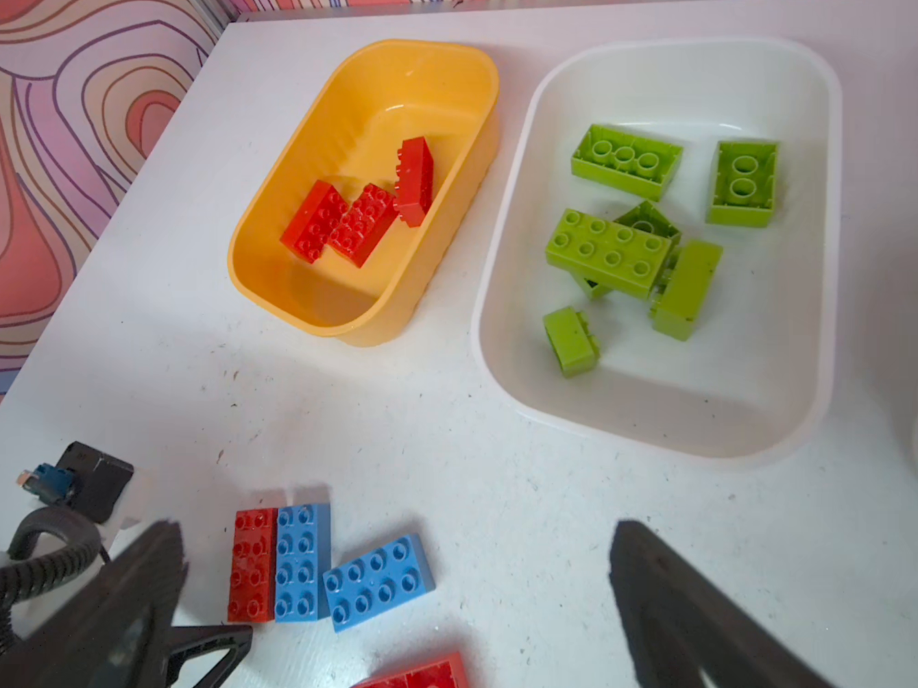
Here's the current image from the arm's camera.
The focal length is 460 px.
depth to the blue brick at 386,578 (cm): 28.0
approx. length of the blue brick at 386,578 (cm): 6.7
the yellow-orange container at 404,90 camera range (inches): 17.3
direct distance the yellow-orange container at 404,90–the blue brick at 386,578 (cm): 37.6
